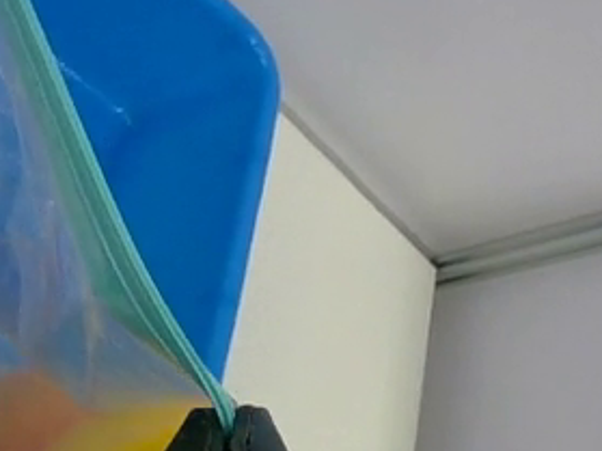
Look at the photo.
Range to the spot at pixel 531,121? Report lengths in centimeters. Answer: 82.8 centimeters from the camera.
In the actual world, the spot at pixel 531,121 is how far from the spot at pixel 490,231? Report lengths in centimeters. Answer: ~17.6 centimeters
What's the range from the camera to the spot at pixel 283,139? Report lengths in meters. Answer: Maybe 0.831 meters.
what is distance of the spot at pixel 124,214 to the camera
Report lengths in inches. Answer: Looks like 23.7 inches.
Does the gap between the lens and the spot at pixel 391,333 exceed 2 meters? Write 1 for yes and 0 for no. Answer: 0
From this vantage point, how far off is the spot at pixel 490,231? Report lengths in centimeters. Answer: Estimated at 97.0 centimeters.
